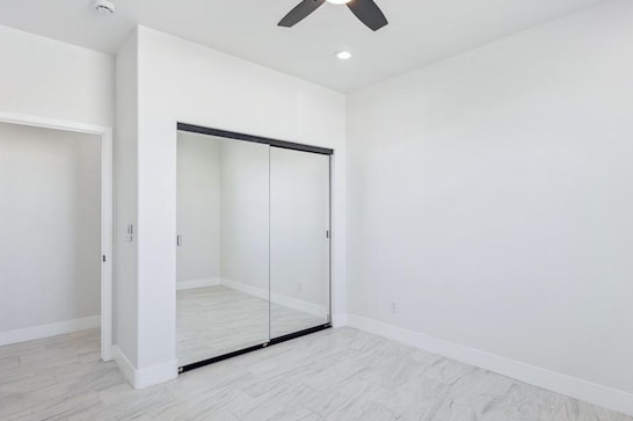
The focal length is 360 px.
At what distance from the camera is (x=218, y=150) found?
3.58 meters

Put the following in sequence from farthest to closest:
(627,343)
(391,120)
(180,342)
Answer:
(391,120) > (180,342) > (627,343)

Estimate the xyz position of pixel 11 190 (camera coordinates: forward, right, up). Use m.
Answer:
(4.04, -3.31, 0.21)

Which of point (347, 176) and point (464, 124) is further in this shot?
point (347, 176)

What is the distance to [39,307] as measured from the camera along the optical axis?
415 cm

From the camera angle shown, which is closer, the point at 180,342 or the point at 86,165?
the point at 180,342

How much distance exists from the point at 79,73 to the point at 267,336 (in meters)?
3.11

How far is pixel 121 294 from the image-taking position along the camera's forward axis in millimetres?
3359

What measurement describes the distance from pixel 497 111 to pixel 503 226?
101 cm

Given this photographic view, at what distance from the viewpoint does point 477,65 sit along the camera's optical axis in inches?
130

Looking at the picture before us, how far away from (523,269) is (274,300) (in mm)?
2469

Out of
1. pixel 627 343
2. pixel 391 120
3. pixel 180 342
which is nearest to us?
pixel 627 343

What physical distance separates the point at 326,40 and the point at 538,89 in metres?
1.81

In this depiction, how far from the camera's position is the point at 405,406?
2.60 metres

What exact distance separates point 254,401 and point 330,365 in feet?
2.83

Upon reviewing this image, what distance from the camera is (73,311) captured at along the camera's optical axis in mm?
4346

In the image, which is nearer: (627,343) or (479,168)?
(627,343)

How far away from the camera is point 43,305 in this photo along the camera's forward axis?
417cm

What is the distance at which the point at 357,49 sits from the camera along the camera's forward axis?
3.35 meters

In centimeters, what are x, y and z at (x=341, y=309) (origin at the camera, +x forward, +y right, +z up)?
(451, 32, -123)

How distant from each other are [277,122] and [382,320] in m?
2.49

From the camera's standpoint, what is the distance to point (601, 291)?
2581 millimetres

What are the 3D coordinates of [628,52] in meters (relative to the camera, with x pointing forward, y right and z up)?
(2.49, 2.19, 1.10)
